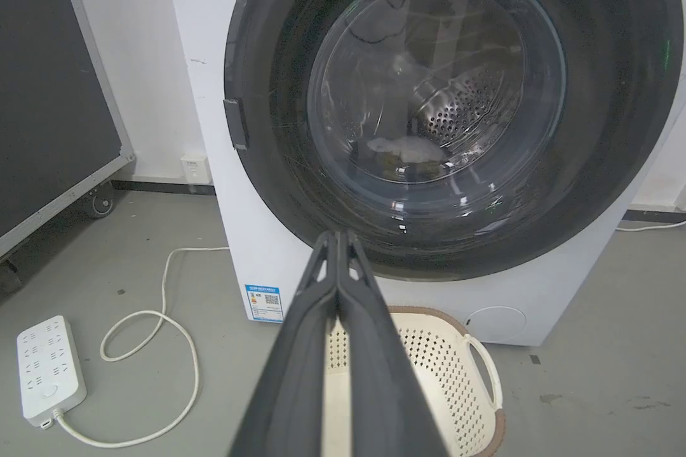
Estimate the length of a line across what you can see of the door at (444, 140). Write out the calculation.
True span ~ 48.7 cm
Endpoints: (232, 140), (655, 140)
Apparent span = 655 - 232 = 423 px
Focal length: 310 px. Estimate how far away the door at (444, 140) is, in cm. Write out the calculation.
Distance from the camera = focal length * true span / apparent span = 310 * 48.7 / 423 = 35.7 cm
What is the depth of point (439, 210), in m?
0.464
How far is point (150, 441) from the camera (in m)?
0.510
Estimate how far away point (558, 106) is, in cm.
36.6
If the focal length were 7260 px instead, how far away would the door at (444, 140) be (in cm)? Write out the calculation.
Distance from the camera = focal length * true span / apparent span = 7260 * 48.7 / 423 = 835.8 cm
